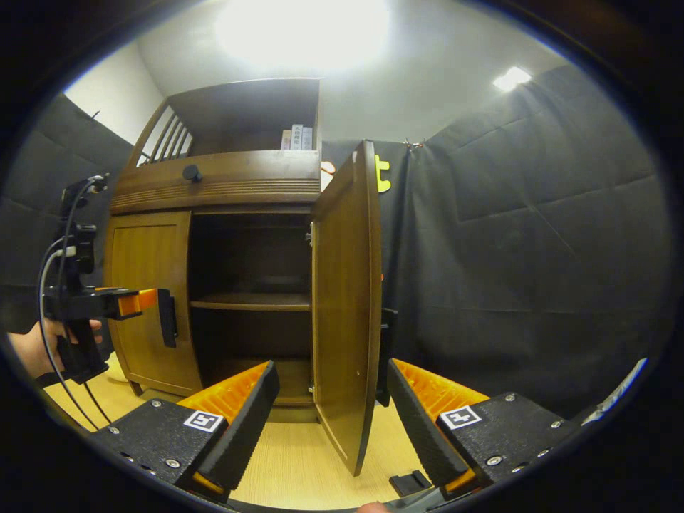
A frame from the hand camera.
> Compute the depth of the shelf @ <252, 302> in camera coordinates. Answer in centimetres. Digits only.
43.6
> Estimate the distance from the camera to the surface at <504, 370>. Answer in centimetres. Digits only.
47.4
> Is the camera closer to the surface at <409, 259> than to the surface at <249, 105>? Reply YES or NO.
NO
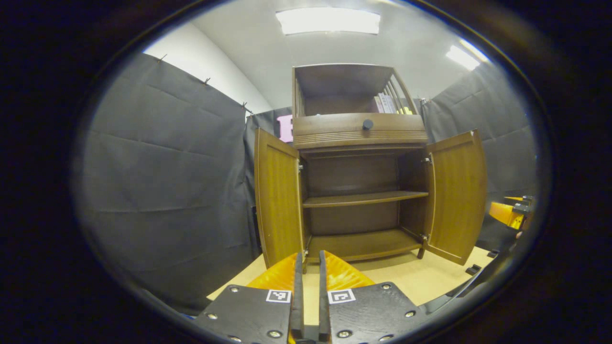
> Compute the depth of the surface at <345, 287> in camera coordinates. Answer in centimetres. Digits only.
6.2
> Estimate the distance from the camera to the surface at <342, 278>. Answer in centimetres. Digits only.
7.0
